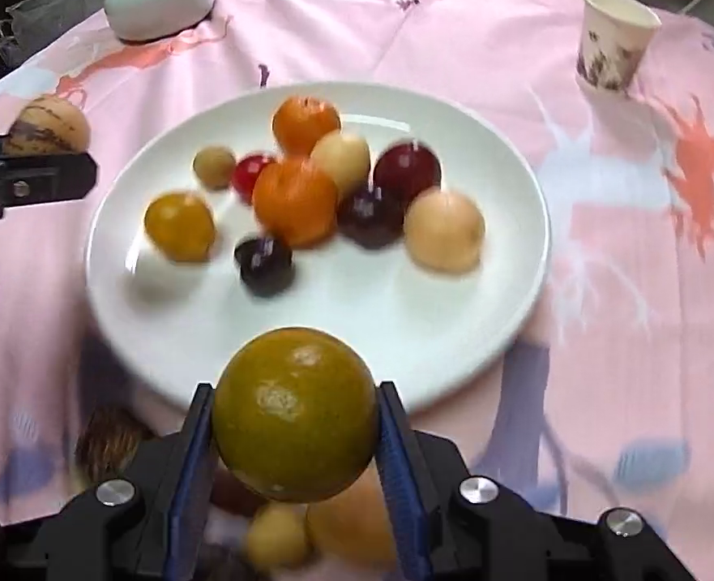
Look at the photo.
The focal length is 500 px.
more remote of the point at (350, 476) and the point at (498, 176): the point at (498, 176)
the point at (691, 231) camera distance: 10.6 in
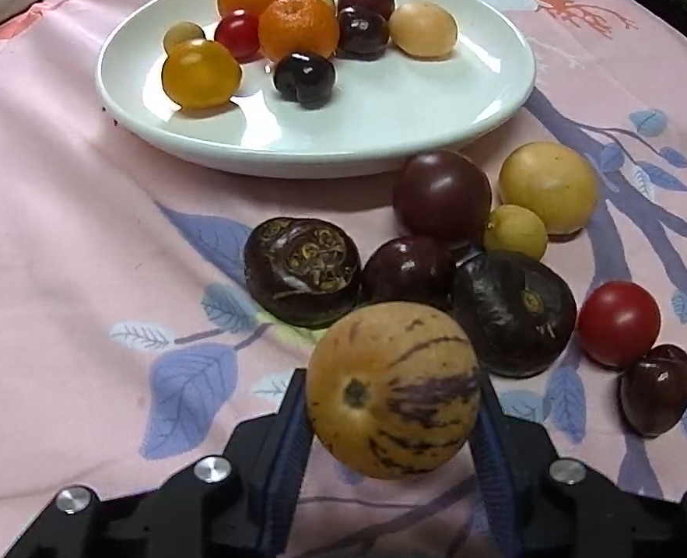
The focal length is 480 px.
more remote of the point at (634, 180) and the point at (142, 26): the point at (142, 26)
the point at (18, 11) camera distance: 14.7 in
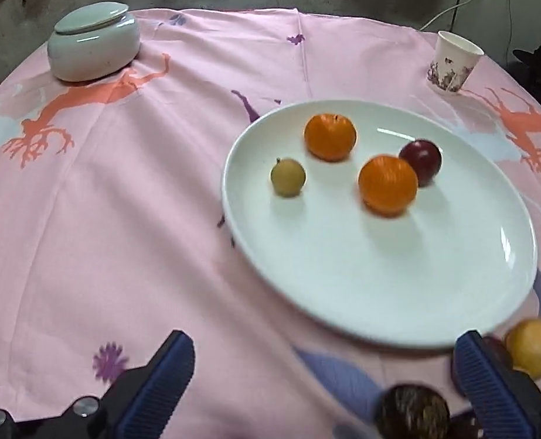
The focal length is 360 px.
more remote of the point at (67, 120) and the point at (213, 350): the point at (67, 120)
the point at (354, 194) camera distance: 11.4 in
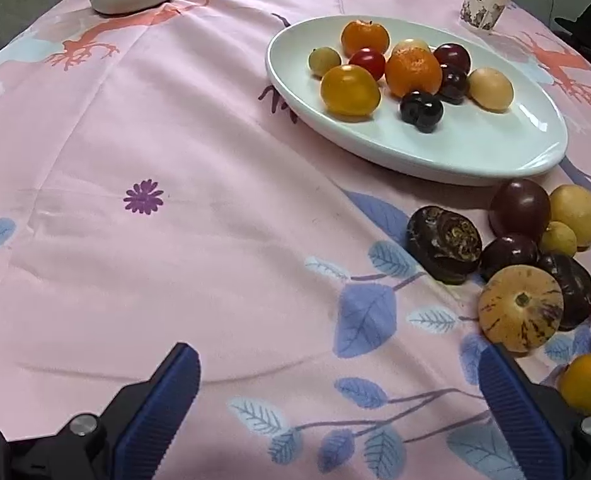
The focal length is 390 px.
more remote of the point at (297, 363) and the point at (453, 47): the point at (453, 47)
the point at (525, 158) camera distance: 10.1 in
